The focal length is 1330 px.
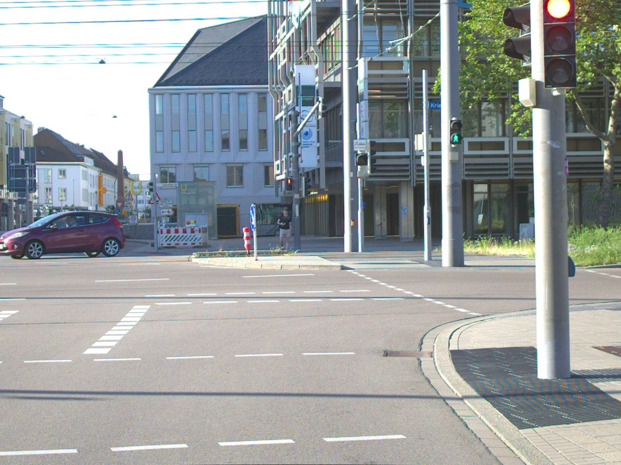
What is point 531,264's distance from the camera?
2990 cm

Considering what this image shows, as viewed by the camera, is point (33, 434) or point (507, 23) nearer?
point (33, 434)

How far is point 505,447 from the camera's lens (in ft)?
27.8

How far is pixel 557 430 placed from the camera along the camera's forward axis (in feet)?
29.6

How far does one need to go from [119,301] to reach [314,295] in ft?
10.6

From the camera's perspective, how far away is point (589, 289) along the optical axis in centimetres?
2364

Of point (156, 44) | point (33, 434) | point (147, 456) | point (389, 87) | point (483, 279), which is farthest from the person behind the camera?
point (389, 87)

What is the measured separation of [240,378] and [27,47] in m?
23.5

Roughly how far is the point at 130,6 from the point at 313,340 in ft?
68.9

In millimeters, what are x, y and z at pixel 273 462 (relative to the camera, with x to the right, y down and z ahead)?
(-219, 1374, 7978)

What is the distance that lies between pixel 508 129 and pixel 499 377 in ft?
187

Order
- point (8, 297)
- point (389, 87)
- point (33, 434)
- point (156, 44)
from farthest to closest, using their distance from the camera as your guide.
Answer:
point (389, 87) > point (156, 44) > point (8, 297) > point (33, 434)

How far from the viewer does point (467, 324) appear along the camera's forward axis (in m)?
17.0

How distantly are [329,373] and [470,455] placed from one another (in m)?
4.02

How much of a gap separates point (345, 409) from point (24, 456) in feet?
9.11

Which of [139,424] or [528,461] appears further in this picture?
[139,424]

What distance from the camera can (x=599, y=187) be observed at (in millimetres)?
71260

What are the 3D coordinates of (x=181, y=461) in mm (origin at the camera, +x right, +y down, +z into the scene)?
(-775, 1373, 8004)

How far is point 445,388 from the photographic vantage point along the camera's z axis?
11288 millimetres

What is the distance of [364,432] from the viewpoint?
9096 millimetres

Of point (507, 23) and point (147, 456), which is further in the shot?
point (507, 23)

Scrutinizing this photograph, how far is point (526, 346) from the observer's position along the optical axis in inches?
557

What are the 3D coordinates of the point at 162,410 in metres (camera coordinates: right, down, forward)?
(-1.11, 1.32, 9.89)
